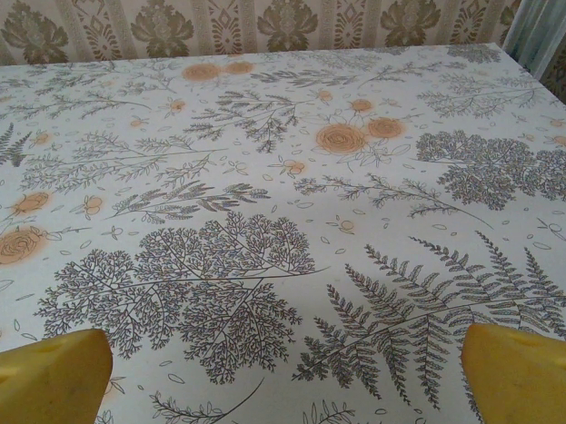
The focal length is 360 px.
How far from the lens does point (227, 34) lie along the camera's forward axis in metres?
0.41

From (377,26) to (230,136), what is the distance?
24.6 cm

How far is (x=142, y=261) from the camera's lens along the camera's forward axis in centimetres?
21.3

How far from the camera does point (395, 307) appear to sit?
191 millimetres

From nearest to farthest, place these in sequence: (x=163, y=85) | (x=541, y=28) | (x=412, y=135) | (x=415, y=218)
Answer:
1. (x=415, y=218)
2. (x=412, y=135)
3. (x=163, y=85)
4. (x=541, y=28)

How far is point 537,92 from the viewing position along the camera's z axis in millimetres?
337

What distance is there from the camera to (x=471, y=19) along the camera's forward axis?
41.0 centimetres

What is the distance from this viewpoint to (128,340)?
0.591 feet

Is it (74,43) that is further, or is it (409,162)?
(74,43)

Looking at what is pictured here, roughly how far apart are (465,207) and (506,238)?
0.103 ft

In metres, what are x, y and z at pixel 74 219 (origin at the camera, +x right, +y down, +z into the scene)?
(-0.141, 0.005, 0.237)

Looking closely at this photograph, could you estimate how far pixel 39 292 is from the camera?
200 mm

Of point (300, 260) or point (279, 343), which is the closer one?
point (279, 343)

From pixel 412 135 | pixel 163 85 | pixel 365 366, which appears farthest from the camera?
pixel 163 85

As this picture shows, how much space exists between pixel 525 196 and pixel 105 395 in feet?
0.92

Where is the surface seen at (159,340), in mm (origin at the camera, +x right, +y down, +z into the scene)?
(-63, 66, 180)

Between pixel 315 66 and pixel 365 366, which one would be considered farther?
pixel 315 66

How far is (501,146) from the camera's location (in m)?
0.28

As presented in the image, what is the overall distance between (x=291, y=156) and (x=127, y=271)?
144 mm

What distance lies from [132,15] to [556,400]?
459mm

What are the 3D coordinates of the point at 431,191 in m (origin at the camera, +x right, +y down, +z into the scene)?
(0.105, -0.015, 0.250)

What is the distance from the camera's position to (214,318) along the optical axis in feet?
0.62

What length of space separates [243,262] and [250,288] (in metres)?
0.02
